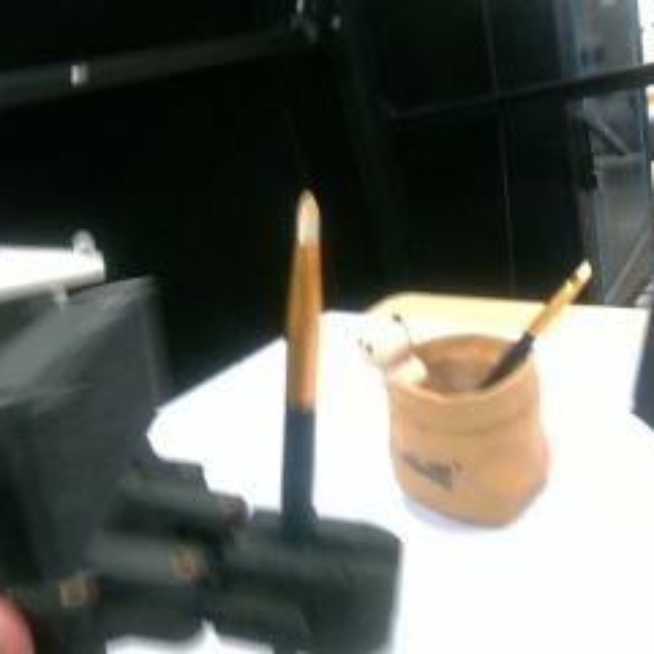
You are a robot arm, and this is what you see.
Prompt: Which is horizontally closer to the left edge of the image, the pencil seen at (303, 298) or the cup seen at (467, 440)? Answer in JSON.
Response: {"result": "the pencil"}

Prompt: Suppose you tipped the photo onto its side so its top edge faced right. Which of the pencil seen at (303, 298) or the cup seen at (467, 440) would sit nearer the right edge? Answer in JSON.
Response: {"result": "the pencil"}

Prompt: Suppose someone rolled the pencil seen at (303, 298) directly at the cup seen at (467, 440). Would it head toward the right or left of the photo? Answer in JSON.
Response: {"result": "right"}

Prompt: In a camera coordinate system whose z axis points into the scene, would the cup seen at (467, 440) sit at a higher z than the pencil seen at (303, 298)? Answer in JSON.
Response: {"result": "yes"}

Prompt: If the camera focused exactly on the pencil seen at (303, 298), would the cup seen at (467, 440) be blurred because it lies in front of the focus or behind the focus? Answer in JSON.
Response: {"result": "behind the focus"}

